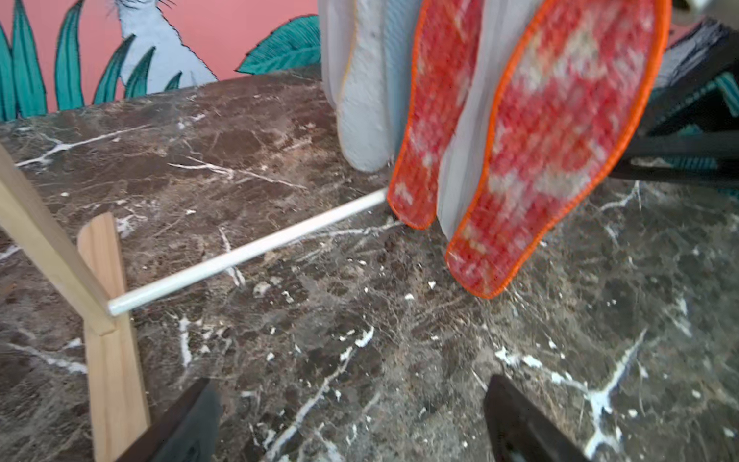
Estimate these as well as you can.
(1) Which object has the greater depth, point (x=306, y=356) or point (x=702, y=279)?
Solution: point (x=702, y=279)
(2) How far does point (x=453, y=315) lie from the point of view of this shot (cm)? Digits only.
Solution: 31.4
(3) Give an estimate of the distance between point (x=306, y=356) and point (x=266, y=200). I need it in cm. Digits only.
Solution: 17.3
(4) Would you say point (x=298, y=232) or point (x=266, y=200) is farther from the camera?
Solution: point (x=266, y=200)
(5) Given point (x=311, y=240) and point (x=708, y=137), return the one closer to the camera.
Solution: point (x=708, y=137)
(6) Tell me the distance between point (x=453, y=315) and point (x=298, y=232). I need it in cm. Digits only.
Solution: 16.2
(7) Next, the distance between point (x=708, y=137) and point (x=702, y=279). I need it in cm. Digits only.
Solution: 28.8
